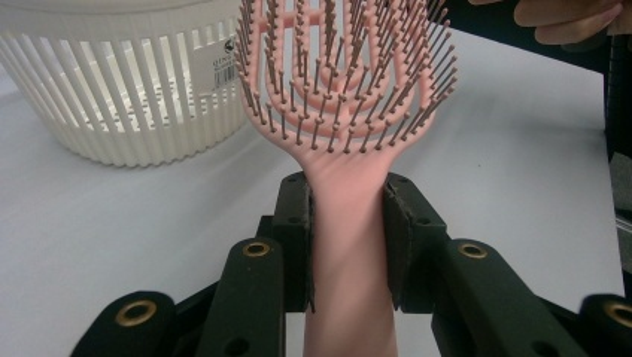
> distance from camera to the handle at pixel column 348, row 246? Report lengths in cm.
8.5 centimeters.
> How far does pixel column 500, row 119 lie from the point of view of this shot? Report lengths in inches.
11.9 inches.
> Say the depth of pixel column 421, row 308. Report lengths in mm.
78 millimeters.
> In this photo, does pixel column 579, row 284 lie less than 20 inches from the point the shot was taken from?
Yes.
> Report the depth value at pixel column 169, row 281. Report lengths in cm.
15.6 centimeters.
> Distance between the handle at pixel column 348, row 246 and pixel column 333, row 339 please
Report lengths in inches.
0.9 inches.
